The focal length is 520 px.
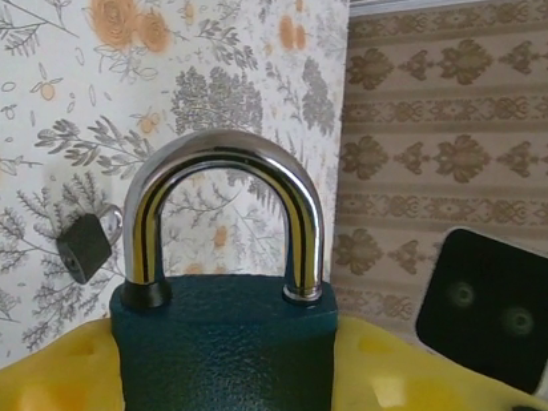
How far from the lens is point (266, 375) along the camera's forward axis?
84 millimetres

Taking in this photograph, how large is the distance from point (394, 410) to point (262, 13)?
19.26 inches

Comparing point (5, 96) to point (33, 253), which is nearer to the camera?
point (5, 96)

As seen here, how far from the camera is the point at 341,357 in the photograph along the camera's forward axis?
0.264 ft

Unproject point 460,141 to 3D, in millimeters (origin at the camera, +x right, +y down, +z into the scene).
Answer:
(260, -91, 746)

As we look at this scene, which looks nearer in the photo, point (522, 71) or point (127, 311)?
point (127, 311)

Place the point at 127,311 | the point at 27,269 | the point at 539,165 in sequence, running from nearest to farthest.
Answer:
1. the point at 127,311
2. the point at 27,269
3. the point at 539,165

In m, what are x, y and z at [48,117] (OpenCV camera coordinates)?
(-0.127, -0.049, 0.277)

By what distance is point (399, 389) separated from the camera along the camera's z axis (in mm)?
76

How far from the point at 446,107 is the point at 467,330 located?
2.113 feet

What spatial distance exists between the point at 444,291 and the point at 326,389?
0.326 ft

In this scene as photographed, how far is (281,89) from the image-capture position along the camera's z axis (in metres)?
0.562

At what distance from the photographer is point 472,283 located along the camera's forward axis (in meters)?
0.171

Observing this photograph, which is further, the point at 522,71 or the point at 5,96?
the point at 522,71

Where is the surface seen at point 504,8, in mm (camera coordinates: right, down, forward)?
(326, -280, 743)

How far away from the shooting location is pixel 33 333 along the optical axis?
280 millimetres

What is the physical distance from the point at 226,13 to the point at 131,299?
409 mm

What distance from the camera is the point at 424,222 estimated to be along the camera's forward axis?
2.470 feet

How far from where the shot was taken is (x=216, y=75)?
0.438 m

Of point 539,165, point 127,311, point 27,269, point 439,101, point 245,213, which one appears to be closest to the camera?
point 127,311

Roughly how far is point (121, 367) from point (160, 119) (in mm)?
307

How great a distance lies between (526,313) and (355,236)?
62.9cm

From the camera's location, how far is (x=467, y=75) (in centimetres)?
75.4
